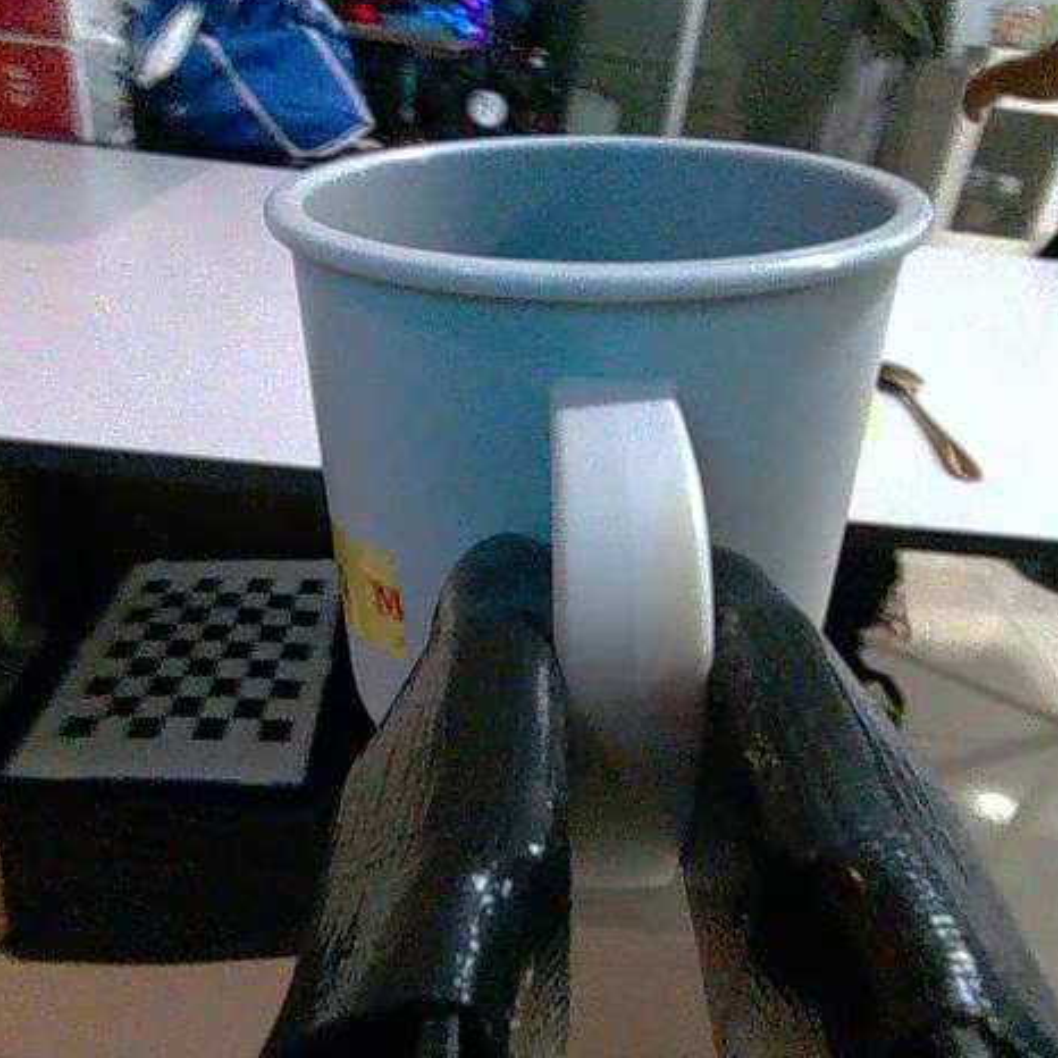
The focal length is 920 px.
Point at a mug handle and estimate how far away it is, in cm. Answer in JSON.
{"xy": [630, 518], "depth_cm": 7.4}
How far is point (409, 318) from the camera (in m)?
0.097
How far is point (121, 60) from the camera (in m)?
1.011
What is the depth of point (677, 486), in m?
0.076
